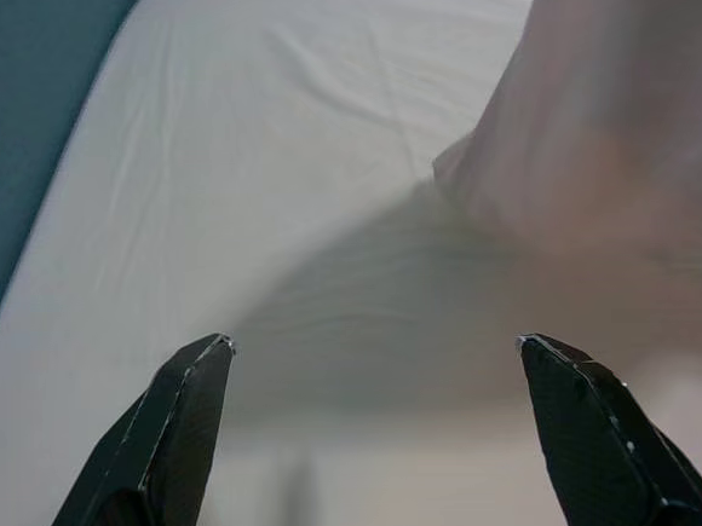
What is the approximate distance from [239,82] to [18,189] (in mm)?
248

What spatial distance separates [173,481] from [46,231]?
1.605ft

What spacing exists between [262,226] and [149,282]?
0.348 feet

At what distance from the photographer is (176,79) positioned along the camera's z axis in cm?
57.2

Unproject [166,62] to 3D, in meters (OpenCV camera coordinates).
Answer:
(-0.221, -0.241, 0.589)

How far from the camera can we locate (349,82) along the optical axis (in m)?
0.511

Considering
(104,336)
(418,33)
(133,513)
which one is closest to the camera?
(133,513)

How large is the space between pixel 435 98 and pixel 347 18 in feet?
0.522

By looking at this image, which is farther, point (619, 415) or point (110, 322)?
point (110, 322)

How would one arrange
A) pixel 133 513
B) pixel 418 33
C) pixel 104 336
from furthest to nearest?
pixel 418 33 > pixel 104 336 > pixel 133 513

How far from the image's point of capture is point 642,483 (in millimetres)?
68

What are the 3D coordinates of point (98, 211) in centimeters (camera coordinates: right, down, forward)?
(-24.9, -5.1, 48.3)

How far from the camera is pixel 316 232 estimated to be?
41.5cm

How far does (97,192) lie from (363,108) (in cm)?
28.4

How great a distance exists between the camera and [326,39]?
0.548 m

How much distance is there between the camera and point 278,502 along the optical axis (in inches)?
11.36

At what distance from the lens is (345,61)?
52.7 cm

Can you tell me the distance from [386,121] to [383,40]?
0.419 ft

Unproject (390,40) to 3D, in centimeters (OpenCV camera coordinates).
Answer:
(4.3, -24.3, 54.2)

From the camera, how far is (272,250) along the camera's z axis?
41.5 centimetres

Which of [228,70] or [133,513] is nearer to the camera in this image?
[133,513]

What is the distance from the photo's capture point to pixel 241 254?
0.420 meters

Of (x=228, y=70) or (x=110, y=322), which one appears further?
(x=228, y=70)
